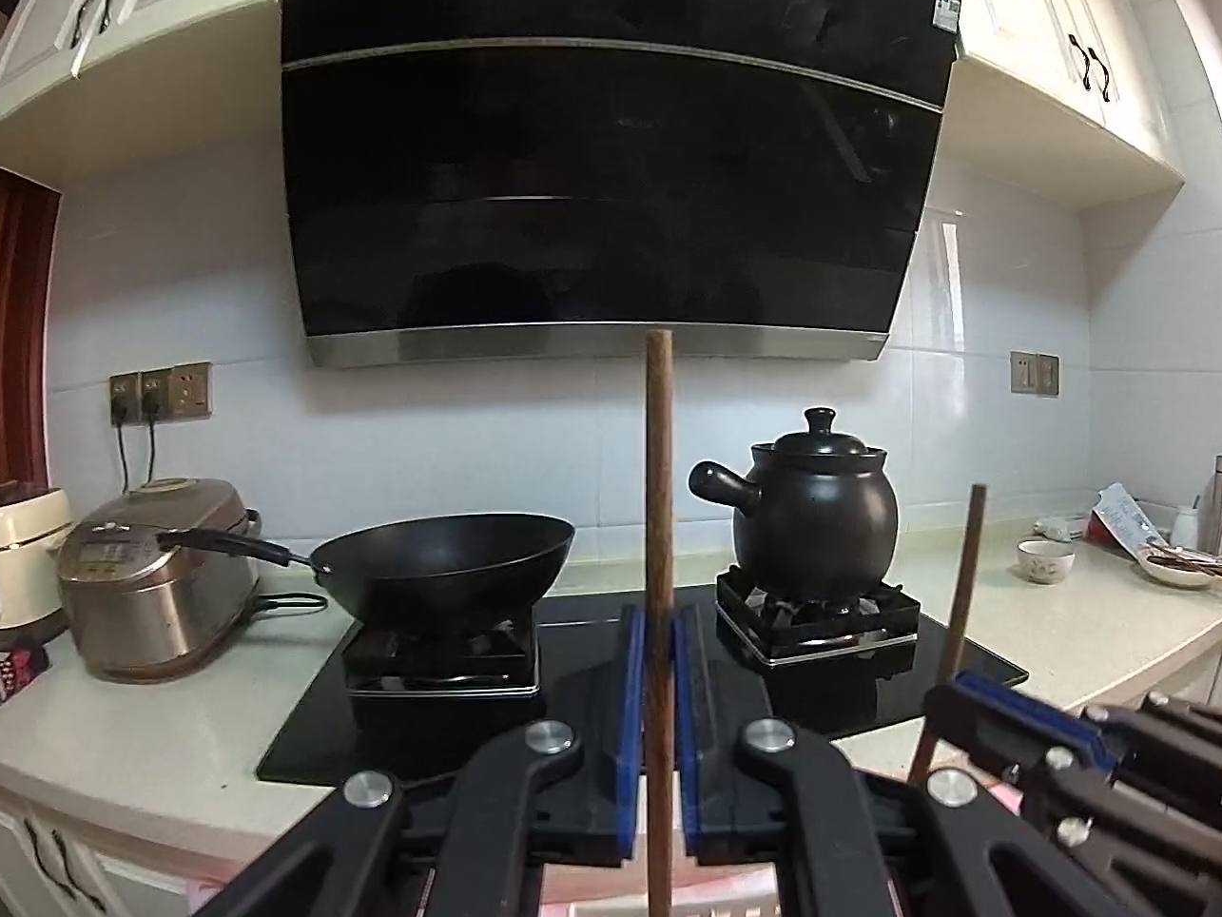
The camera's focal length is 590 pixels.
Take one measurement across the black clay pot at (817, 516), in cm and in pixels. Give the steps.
Real size ≈ 21.6 cm
Opposite edges: (737, 558), (884, 461)
Size in pixels = √((884 − 737)² + (558 − 461)²) = 176 px
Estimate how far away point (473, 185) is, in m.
0.644
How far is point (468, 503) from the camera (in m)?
0.909
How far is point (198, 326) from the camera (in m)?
0.758
